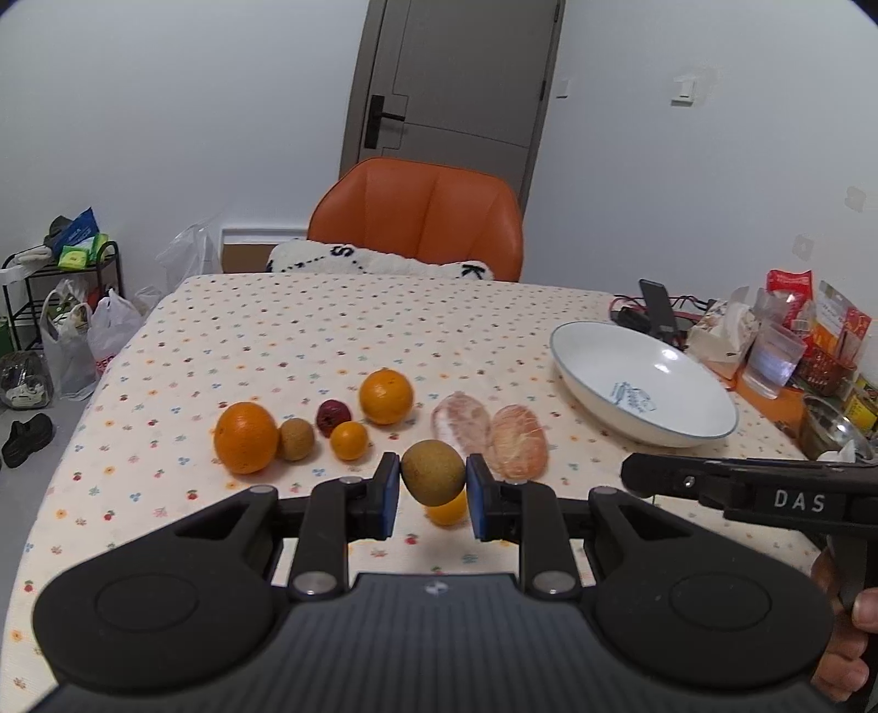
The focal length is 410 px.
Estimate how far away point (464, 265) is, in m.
0.813
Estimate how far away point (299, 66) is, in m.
1.240
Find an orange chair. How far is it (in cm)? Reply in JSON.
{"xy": [423, 220], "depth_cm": 89.1}
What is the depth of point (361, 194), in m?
0.853
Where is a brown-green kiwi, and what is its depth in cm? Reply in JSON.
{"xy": [432, 470], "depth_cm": 14.6}
